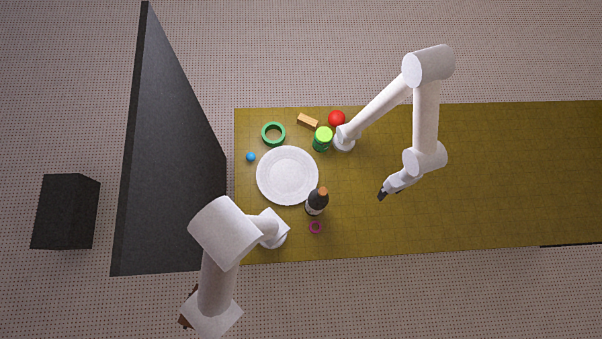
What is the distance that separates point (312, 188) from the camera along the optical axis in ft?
4.23

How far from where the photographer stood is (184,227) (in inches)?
41.88

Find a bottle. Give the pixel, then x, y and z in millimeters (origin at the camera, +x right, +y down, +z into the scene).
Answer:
(316, 201), at (55, 112, 1064)

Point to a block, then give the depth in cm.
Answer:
(307,122), 134.3 cm

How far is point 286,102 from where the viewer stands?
2.22 m

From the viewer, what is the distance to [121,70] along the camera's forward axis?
7.241 ft

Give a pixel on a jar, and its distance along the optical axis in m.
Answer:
(322, 139), 1.243 m

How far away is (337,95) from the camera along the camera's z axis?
2265 millimetres

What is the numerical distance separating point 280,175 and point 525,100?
2190 millimetres

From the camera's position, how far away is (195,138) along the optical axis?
1.27 metres

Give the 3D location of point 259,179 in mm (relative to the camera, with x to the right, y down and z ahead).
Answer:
(-178, 41, 1286)

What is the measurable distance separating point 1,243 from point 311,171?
6.378 ft

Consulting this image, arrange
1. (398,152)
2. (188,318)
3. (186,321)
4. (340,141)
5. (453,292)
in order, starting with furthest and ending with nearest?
(453,292) → (398,152) → (340,141) → (186,321) → (188,318)

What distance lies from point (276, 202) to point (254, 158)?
0.21 meters

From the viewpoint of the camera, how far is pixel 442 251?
126.4cm

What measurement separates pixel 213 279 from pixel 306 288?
1.38 meters

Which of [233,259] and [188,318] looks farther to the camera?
[188,318]

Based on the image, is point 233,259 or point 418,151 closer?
point 233,259

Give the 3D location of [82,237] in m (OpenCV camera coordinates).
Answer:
(-1.256, 0.389, 1.749)

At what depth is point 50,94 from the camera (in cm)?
211.3
